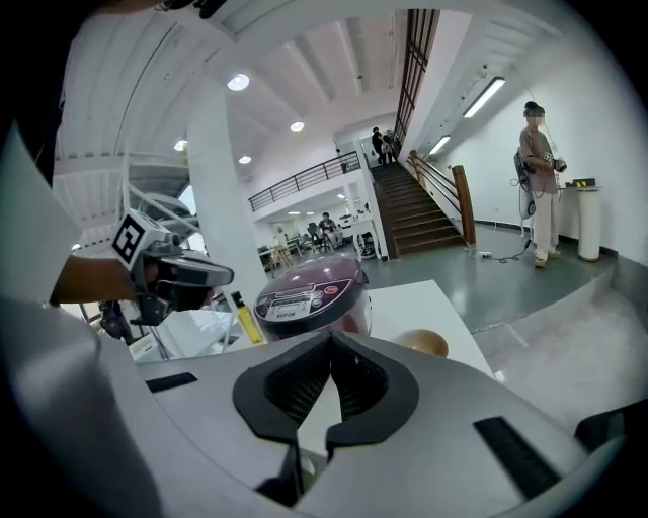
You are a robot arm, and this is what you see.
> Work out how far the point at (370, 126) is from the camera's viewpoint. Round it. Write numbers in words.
Five hundred forty-seven centimetres
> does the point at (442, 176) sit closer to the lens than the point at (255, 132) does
Yes
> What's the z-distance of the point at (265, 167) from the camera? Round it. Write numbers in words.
Six hundred thirty-one centimetres
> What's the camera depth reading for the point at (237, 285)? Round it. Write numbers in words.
Eighty-six centimetres
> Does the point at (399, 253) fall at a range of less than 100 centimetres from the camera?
No
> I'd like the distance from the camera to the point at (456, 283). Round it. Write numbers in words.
One hundred twenty-eight centimetres
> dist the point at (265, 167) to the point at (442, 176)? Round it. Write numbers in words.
Seven hundred sixteen centimetres
